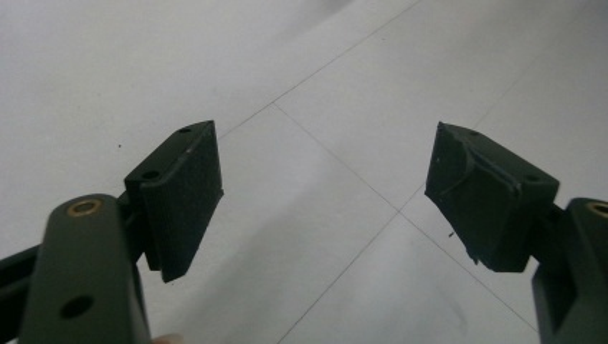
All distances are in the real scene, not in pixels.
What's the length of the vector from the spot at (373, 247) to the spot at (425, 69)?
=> about 12.5 cm
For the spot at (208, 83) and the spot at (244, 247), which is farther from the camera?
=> the spot at (208, 83)
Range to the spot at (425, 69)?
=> about 19.8 cm
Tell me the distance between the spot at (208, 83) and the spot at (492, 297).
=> about 17.9 cm
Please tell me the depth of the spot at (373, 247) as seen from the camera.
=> about 13.9 cm
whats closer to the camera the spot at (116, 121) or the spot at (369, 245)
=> the spot at (369, 245)
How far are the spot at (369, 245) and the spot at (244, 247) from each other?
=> about 5.5 cm
